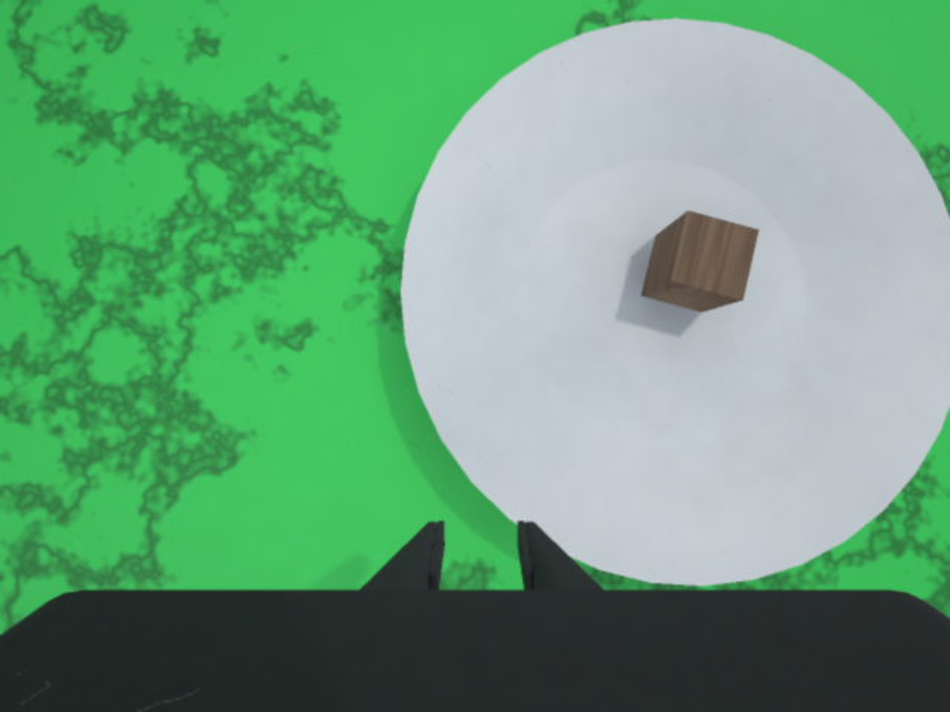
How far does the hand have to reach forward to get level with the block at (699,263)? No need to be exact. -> 2 in
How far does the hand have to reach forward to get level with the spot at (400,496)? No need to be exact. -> 2 in
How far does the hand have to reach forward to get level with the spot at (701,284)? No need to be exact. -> 2 in
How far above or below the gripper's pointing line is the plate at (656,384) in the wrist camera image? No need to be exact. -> up: 1 in
